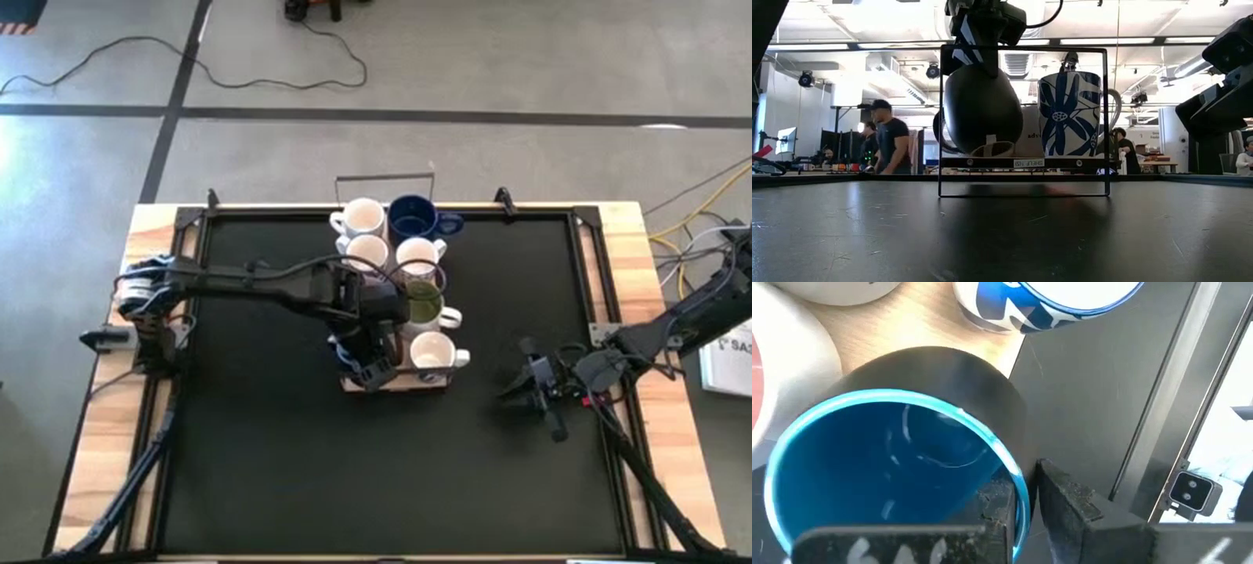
Seen from the camera, of the cup at pixel (936, 466) and pixel (871, 391) the further one is the cup at pixel (936, 466).
The depth of pixel (1128, 500) minus the depth of pixel (816, 306) comes out to 7.2 inches.
The image puts pixel (1162, 493) at a depth of 13.8 inches.
The cup at pixel (936, 466) and pixel (1088, 474) sit about 8.3 inches from each other.
Measured point to point, pixel (1233, 333) and pixel (816, 306) are 19.7 inches apart.
In the comparison between pixel (1057, 529) and pixel (1088, 474), the closer to the camera is pixel (1057, 529).
